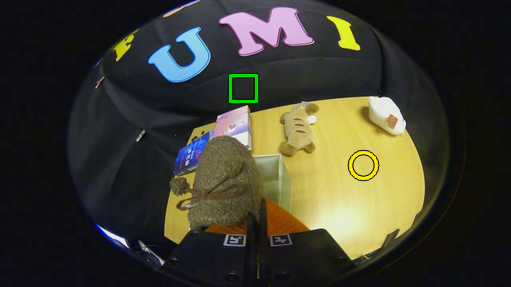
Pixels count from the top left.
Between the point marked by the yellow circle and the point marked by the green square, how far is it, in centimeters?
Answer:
63.9 cm
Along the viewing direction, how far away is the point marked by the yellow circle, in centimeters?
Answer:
31.9 cm
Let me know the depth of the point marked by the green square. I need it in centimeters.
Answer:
58.6 cm
